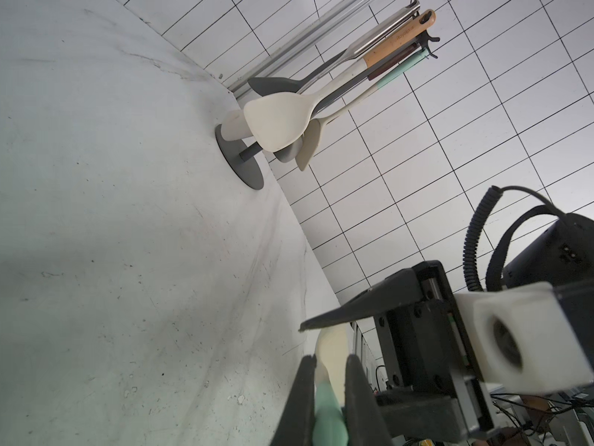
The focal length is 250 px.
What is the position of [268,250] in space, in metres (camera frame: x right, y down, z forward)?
(-0.047, 0.046, 0.448)

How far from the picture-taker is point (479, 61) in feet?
1.934

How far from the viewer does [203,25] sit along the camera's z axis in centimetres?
54.4

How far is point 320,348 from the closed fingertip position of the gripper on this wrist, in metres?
0.010

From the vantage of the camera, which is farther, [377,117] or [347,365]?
[377,117]

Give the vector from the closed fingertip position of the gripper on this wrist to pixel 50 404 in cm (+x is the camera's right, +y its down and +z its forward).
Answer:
(-13.5, 3.6, 4.7)

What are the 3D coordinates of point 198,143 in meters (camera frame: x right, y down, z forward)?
(-0.150, -0.116, 0.408)

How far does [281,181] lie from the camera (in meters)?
0.765

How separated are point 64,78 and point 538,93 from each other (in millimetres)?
877

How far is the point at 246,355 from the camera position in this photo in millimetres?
280

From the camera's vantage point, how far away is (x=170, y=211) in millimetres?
283

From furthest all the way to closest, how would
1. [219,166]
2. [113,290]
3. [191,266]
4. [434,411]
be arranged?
[219,166], [191,266], [113,290], [434,411]

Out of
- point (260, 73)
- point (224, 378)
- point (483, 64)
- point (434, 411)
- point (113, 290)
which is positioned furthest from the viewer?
point (260, 73)

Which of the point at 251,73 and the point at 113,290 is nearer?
the point at 113,290

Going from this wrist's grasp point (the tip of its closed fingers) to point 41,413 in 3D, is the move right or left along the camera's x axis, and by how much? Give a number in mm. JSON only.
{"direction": "left", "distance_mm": 135}

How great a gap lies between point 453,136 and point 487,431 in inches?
25.83

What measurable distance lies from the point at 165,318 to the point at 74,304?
6.2 cm

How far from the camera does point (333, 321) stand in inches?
5.99

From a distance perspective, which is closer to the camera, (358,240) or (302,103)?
(302,103)

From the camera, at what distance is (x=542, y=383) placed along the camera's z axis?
8.7 centimetres

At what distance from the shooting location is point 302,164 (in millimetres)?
507

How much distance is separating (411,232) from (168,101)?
61.1cm

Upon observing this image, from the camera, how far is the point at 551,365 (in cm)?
8.5

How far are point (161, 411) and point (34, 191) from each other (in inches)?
6.29

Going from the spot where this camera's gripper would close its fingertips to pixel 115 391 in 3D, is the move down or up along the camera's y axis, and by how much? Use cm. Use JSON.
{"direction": "down", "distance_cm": 4.6}

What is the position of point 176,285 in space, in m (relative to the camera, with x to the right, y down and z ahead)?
(-0.109, 0.054, 0.243)

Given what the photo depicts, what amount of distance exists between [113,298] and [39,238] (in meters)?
0.054
